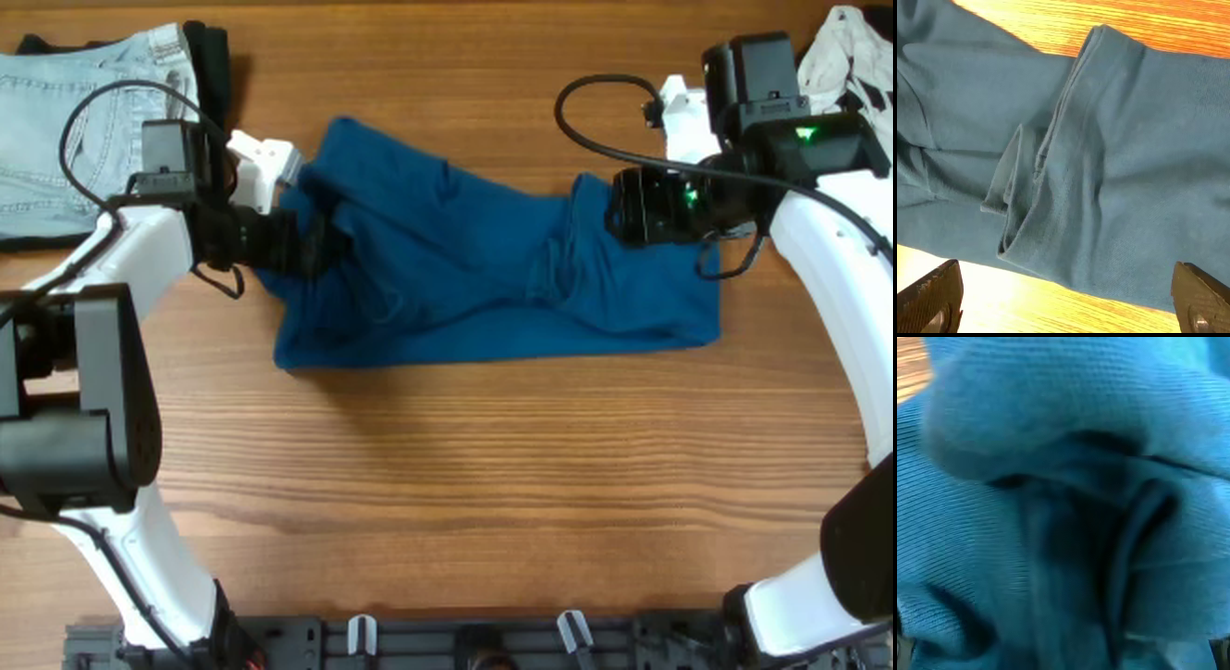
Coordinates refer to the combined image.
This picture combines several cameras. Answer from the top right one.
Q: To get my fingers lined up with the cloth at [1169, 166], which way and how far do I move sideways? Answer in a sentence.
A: With respect to the gripper tips, the lateral displacement of the cloth at [1169, 166] is 7.1 cm to the right.
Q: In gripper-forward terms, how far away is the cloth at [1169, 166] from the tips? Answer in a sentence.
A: Ignoring sideways offset, the cloth at [1169, 166] is ahead of the fingertips along the gripper's axis by 13.2 cm.
